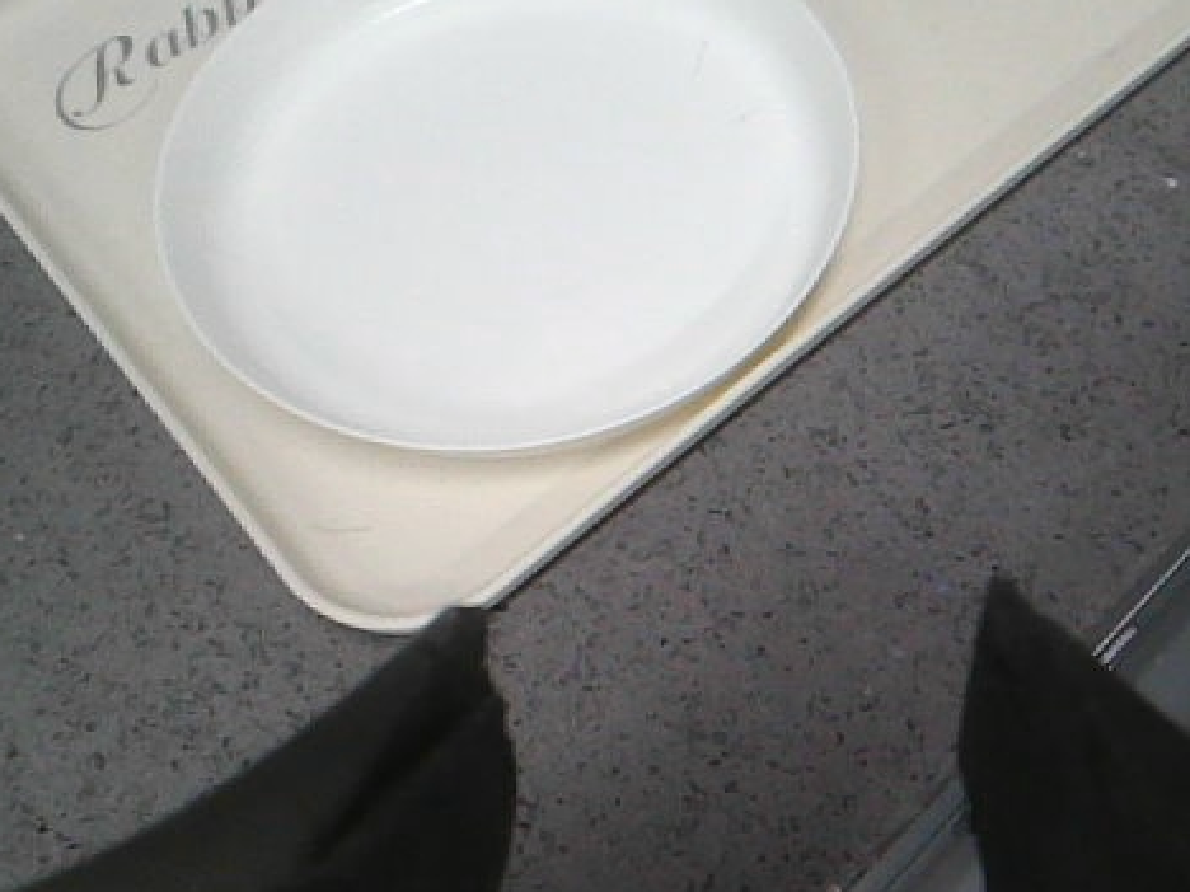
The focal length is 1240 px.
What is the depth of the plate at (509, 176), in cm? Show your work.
Real size ≈ 18.4 cm
Opposite edges: (162, 261), (853, 97)
Size in the image = √((853 − 162)² + (261 − 97)²) = 710 px
Distance = focal length × real size ÷ size in the image = 1240 × 18.4 ÷ 710 = 32.1 cm
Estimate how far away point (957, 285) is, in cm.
32.9
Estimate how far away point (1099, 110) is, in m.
0.349
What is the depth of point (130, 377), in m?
0.308
